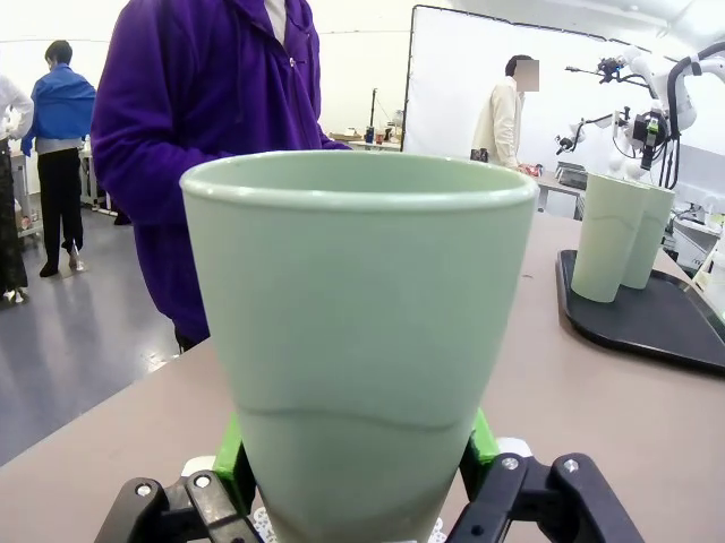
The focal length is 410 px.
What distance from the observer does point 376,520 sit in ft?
0.297

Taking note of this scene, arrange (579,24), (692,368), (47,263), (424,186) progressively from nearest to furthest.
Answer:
(424,186)
(692,368)
(47,263)
(579,24)

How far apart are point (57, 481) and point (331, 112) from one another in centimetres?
545.5

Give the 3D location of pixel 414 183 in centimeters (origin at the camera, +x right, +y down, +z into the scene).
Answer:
(1.5, -2.7, 11.4)

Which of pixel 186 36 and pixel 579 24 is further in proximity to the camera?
pixel 579 24

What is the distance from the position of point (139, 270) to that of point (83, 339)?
990 mm

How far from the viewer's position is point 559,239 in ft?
2.498

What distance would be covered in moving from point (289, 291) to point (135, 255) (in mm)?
3412

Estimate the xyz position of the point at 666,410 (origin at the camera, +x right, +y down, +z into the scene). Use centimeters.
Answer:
(26.3, 11.4, 27.0)

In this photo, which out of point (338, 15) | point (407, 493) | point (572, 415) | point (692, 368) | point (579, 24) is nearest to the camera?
point (407, 493)

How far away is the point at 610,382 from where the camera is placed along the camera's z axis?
310 mm

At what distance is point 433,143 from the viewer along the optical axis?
330.4 centimetres

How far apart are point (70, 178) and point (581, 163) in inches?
152.14

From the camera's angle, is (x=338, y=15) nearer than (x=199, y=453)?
No

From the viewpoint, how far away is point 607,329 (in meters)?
0.399

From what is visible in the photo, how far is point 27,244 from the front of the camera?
9.557 feet

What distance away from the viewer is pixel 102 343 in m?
1.785

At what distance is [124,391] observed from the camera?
25.9cm

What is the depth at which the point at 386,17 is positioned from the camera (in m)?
4.604

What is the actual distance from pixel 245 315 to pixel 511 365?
31.4cm

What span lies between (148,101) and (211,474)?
505mm

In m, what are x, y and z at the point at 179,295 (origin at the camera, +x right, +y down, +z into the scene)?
(-0.277, 0.028, 0.586)

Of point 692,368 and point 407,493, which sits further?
point 692,368
